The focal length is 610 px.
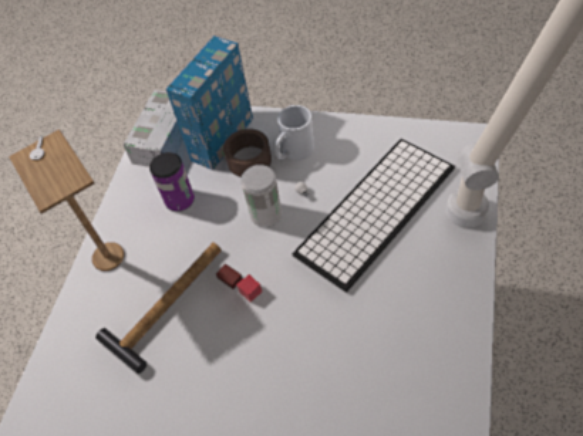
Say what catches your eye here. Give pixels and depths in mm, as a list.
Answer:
- keyboard (373, 213): 1189 mm
- mug (297, 138): 1247 mm
- box (154, 131): 1303 mm
- can (172, 181): 1170 mm

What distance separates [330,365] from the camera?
3.414 feet

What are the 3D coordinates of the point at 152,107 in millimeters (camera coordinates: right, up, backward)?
(-312, 249, -1346)

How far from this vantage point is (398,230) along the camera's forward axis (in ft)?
3.83

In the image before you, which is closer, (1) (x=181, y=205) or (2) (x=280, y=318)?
(2) (x=280, y=318)

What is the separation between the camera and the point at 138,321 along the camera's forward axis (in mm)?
1095

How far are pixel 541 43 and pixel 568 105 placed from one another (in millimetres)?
1717

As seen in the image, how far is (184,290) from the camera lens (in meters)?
1.13

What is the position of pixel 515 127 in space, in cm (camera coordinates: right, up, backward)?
(34.7, 14.2, -96.8)

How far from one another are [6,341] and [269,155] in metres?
1.32

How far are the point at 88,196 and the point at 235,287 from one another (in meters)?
1.43

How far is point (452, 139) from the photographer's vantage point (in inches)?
51.07

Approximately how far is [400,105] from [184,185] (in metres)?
1.49

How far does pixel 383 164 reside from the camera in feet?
4.12

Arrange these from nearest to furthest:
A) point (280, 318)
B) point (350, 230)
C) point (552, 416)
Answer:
point (280, 318), point (350, 230), point (552, 416)

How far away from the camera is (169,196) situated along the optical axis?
1207 millimetres

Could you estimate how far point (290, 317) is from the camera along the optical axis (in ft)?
3.60

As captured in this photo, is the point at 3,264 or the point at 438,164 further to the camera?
the point at 3,264
